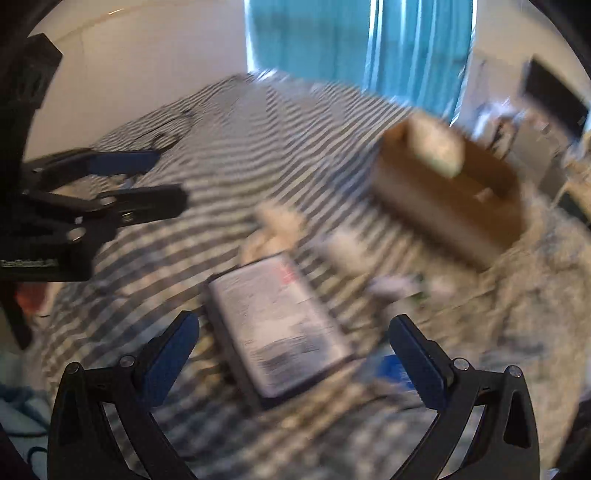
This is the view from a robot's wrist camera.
Prompt: So how far away from us is the spot at (259, 62) in this picture? (Unit: centimetres) Spell it out.
Response: eighty-six centimetres

Prompt: Work out which of the spot at (461, 114) and the spot at (314, 143) is closer to the camera.
Response: the spot at (314, 143)

Prompt: Estimate the real-world distance between the spot at (259, 62) and the spot at (314, 143). (Unit: centimetres) Spell it out.
Response: eighty-nine centimetres

Prompt: Find the distance between the spot at (136, 222) and the camera. (Unit: centimetres) Spell it out.
Response: nine centimetres

Prompt: Determine whether the spot at (413, 71) is located at a distance greater than 80 centimetres from the camera.
Response: yes

Prompt: From the camera, how far is the spot at (254, 68)? (Unit: centimetres) Spell it out.
Response: eighty-six centimetres

Prompt: What's the distance from my viewpoint to the spot at (280, 170)? (Unit: centimetres) Spell it out.
Response: thirty-seven centimetres

Prompt: Please determine how far apart the spot at (280, 170) and the spot at (136, 222) are. (Unit: centimetres) Spell it out.
Response: thirty-one centimetres

